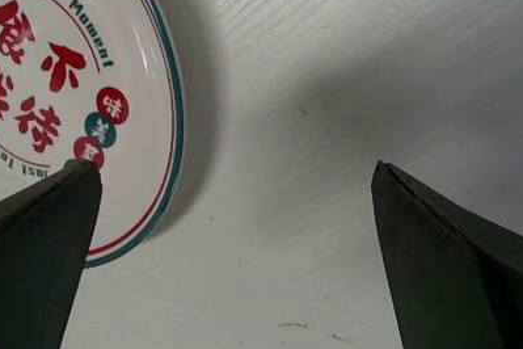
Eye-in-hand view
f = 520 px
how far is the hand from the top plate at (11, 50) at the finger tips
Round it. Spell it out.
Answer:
seventeen centimetres
